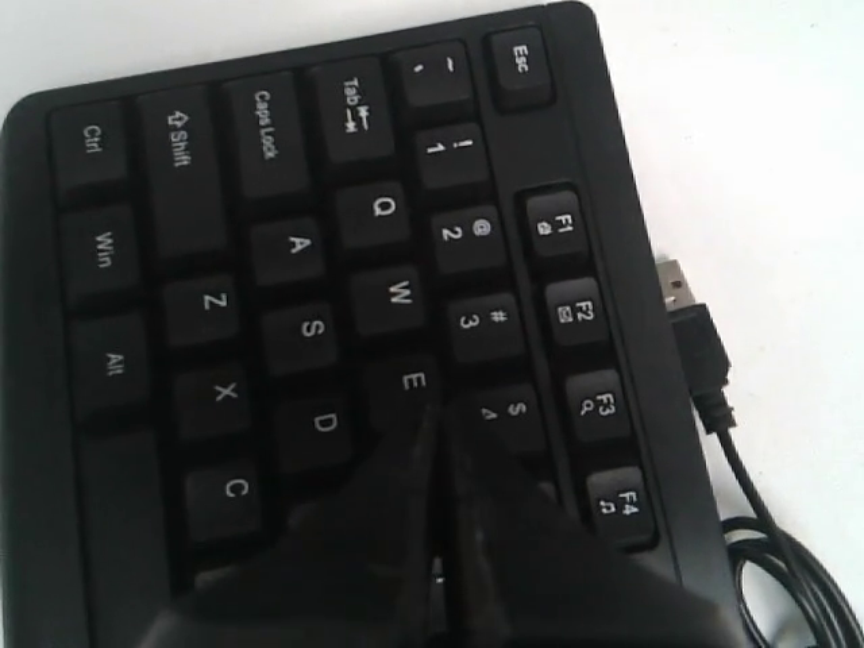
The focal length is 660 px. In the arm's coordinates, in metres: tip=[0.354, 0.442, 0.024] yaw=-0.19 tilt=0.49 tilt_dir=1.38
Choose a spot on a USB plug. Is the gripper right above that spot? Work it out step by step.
USB plug: pixel (683, 296)
Where the gripper would land: (437, 476)
Offset right in the image ≈ 0.059 m
Offset up in the image ≈ 0.040 m
Image right, in the arm's axes = (cos(yaw), sin(yaw)) = (cos(-0.19), sin(-0.19)) = (0.982, -0.189)
Image up, in the arm's axes = (-sin(yaw), cos(yaw)) = (0.189, 0.982)
Move = offset right × image right + offset up × image up = 0.059 × (0.982, -0.189) + 0.040 × (0.189, 0.982) = (0.065, 0.028) m
Target = tip + move = (0.354, 0.442) + (0.065, 0.028) = (0.419, 0.470) m
Distance to move = √(0.065² + 0.028²) = 0.071 m
Lined up (within 0.02 m)? 0.071 ≥ 0.02, so no
